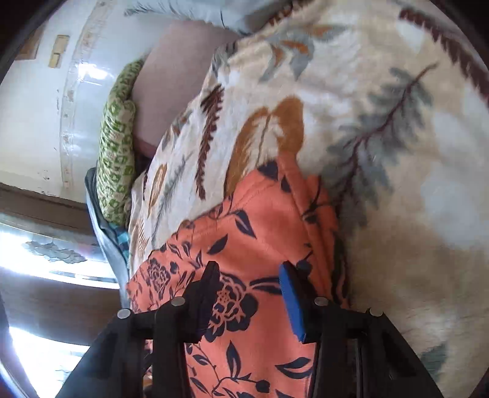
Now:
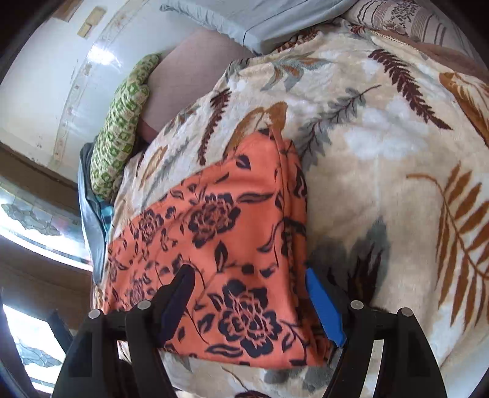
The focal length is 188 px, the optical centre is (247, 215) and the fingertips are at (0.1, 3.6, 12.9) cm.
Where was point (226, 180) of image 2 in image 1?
[227, 248]
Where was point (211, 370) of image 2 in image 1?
out of view
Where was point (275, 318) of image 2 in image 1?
out of view
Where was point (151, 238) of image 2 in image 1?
[162, 290]
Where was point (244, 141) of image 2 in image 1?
[244, 186]
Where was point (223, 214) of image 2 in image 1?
[233, 299]
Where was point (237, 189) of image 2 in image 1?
[244, 266]
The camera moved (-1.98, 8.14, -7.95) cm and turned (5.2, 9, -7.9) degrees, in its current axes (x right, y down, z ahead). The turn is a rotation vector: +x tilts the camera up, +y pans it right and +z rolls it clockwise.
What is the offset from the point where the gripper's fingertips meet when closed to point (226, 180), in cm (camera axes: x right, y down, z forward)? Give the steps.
Same point in image 1: (227, 248)
Lens distortion: small
Without the rotation = (227, 248) rotated by (-5.2, -9, 7.9) degrees = (190, 262)
Parallax in y = 262 − 180 = 82 px
Pixels from centre = 262 − 215 = 47 px
Depth = (focal length × move down − pixels from centre × move ahead) ÷ parallax = (188 × 8.14 − 47 × (-7.95)) ÷ 82 = (1530.32 − (-373.65)) ÷ 82 = 1903.97 ÷ 82 = 23.2 cm
Right of the camera = (x − centre x) × depth ÷ focal length = (226 − 247) × 23.2 ÷ 188 = -2.6 cm
Down from the camera = (y − centre y) × depth ÷ focal length = (180 − 215) × 23.2 ÷ 188 = -4.3 cm
Offset = (right, down, depth) − fingertips = (-2.6, -4.3, 23.2) − (0.1, 3.6, 12.9) = (-2.7, -7.9, 10.3) cm
Would the fingertips close on that exact spot? no
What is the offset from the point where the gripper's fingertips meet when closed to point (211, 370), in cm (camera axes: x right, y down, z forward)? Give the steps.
Same point in image 1: out of view, so can't triangulate
Estimated depth ≈ 16.8 cm
Right of the camera ≈ -4.4 cm
Down from the camera ≈ 18.9 cm
Offset = (right, down, depth) − fingertips = (-4.4, 18.9, 16.8) − (0.1, 3.6, 12.9) = (-4.5, 15.3, 3.9) cm
Would the fingertips close on that exact spot? no
